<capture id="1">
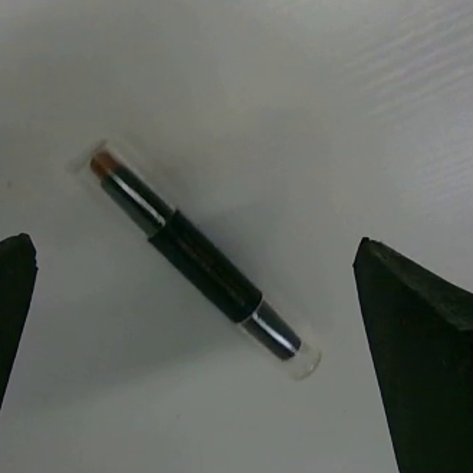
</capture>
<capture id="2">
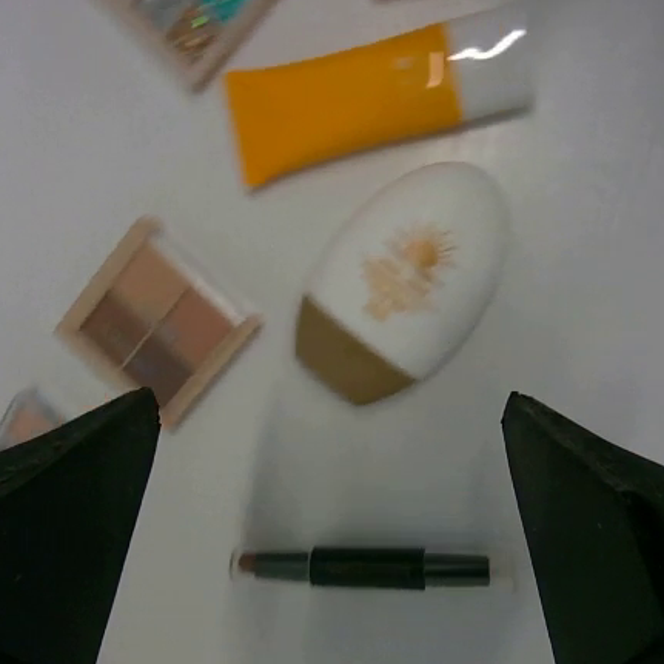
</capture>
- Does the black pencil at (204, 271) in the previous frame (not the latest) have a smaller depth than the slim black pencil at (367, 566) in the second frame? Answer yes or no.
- yes
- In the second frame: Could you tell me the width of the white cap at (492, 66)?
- 0.028 metres
